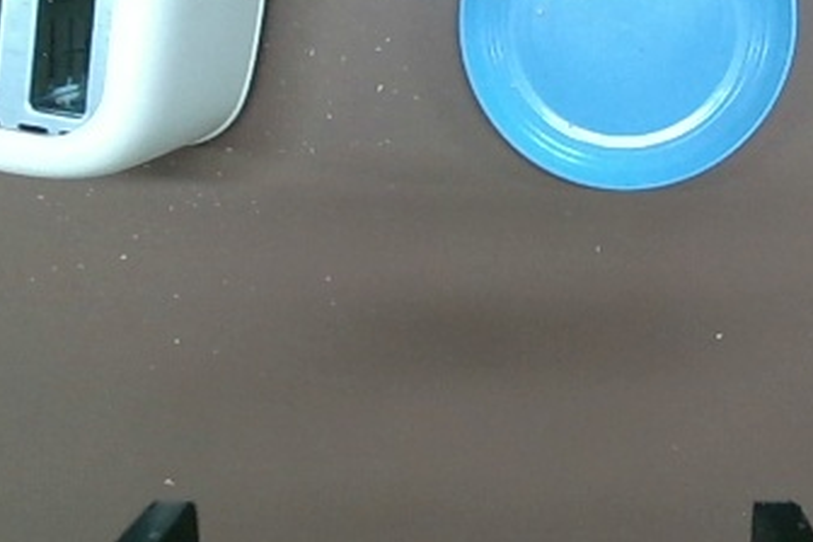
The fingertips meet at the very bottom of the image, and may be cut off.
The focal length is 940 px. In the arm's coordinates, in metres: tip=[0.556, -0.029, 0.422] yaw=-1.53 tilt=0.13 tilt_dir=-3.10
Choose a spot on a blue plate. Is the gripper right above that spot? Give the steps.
Blue plate: at (630, 10)
Where the gripper would land: (522, 124)
Gap right in the image ~ 0.066 m
Gap up in the image ~ 0.066 m
Image right, in the arm's axes = (cos(yaw), sin(yaw)) = (cos(-1.53), sin(-1.53)) = (0.041, -0.999)
Image up, in the arm's axes = (-sin(yaw), cos(yaw)) = (0.999, 0.041)
Move = gap right * image right + gap up * image up = 0.066 * (0.041, -0.999) + 0.066 * (0.999, 0.041) = (0.069, -0.063) m
New position = tip + move = (0.556, -0.029) + (0.069, -0.063) = (0.625, -0.092) m
Distance to move = sqrt(0.069**2 + (-0.063)**2) = 0.093 m
Lined up (within 0.02 m)? 0.093 >= 0.02, so no
